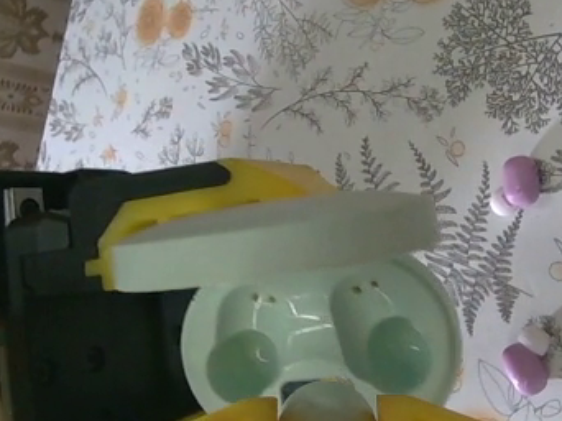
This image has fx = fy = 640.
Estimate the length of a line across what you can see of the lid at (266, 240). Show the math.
Real size ≈ 5.6 cm
Edges: (107, 266), (434, 213)
Size in the image = sqrt((434 - 107)^2 + (266 - 213)^2) = 331 px
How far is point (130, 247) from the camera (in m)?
0.106
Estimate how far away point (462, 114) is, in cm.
30.4
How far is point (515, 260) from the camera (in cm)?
28.0
